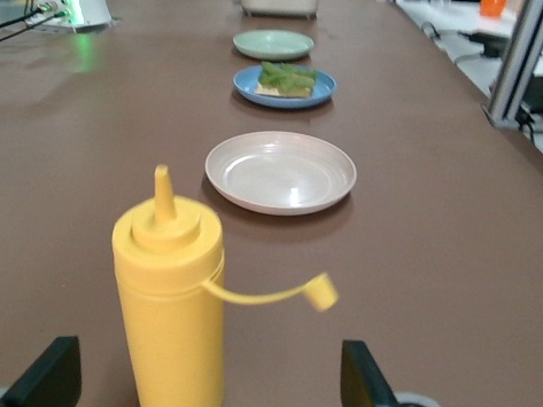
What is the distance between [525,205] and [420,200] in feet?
0.44

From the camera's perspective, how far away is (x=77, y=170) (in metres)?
0.59

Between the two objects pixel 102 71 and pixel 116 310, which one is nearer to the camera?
pixel 116 310

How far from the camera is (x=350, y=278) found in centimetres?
45.4

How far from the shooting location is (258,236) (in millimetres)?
498

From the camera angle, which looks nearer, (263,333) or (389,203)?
(263,333)

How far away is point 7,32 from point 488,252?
126.8 cm

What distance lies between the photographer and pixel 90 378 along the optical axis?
1.121 feet

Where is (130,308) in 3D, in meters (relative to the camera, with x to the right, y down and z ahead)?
(-0.077, 0.057, 0.239)

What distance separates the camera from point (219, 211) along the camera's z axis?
1.752 ft

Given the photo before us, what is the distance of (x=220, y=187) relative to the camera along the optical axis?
21.15 inches

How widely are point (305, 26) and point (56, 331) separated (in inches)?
46.35

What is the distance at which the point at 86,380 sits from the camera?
1.117 ft

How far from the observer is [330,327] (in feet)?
1.31

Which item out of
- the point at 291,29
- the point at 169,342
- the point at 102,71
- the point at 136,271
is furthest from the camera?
the point at 291,29

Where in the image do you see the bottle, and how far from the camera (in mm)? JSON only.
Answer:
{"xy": [170, 319], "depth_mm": 235}

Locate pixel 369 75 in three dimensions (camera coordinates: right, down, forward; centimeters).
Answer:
(21.4, -28.4, 98.2)

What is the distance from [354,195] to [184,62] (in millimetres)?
603
